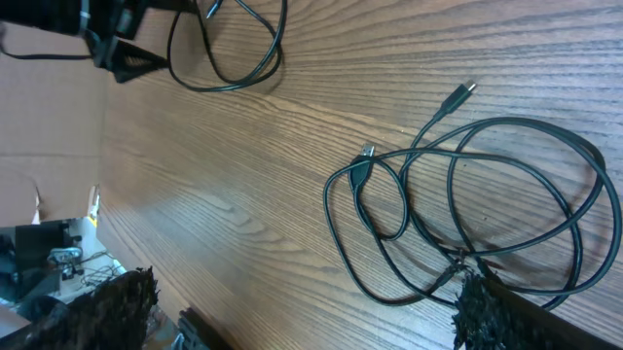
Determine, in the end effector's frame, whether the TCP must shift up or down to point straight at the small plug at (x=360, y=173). down
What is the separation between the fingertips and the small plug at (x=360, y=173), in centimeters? 22.4
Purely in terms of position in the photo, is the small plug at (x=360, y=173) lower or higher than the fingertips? higher
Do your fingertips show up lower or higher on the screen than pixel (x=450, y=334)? higher
